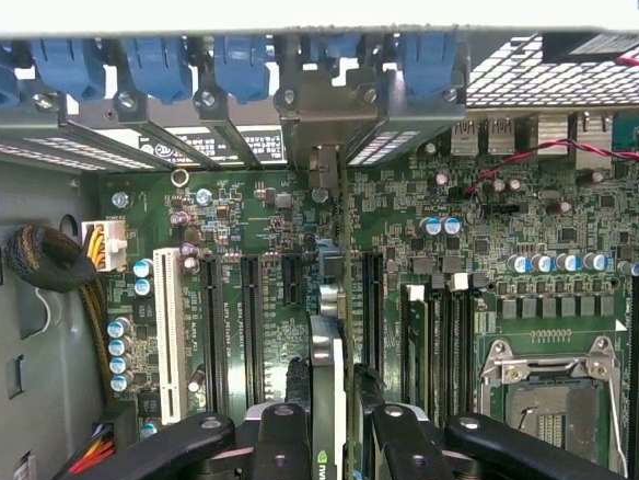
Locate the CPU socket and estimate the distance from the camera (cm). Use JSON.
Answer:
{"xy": [557, 399], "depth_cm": 22.8}

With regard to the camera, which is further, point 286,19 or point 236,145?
point 236,145

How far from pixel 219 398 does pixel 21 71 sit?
0.170 metres

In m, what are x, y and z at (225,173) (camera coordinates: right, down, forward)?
(-0.047, -0.033, 0.215)

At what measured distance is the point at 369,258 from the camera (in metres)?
0.218

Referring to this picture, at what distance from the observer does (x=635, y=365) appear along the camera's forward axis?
0.229 metres

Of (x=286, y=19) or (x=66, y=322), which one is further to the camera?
(x=66, y=322)

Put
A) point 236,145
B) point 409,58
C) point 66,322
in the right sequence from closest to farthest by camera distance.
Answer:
point 409,58 < point 236,145 < point 66,322

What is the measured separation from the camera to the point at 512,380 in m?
0.224

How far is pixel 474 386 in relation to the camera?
0.225 metres

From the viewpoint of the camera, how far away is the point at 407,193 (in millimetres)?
220

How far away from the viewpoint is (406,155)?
8.61 inches

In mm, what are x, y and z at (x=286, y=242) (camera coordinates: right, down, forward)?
(-17, 1, 218)

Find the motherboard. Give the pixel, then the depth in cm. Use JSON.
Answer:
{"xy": [234, 214], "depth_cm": 21.6}

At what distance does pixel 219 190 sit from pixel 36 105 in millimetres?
113

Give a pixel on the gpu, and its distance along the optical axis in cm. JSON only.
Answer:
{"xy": [327, 399], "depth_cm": 14.7}

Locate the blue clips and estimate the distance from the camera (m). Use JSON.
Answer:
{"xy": [158, 65], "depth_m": 0.092}

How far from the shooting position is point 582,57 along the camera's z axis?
0.092m

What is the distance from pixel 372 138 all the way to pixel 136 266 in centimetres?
13.6

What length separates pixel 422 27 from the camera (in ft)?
0.230

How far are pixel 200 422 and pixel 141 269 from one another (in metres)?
0.127
